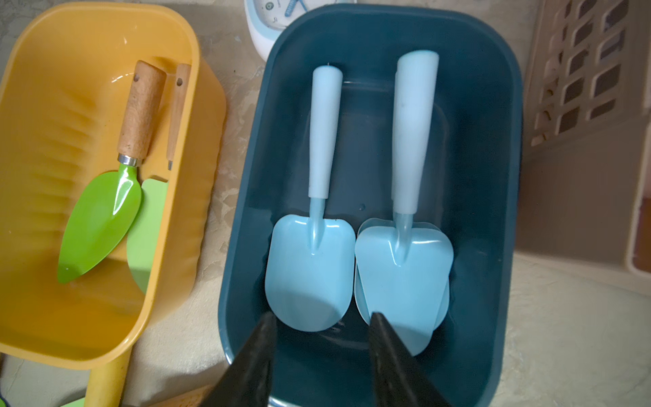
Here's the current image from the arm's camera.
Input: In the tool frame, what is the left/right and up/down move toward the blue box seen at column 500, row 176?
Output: 11.0 centimetres to the right; 3.8 centimetres up.
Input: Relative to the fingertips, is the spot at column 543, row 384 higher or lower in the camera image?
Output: Lower.
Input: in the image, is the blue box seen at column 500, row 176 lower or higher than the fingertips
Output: Higher.
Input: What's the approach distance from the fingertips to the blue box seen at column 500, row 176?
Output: About 7.1 centimetres.
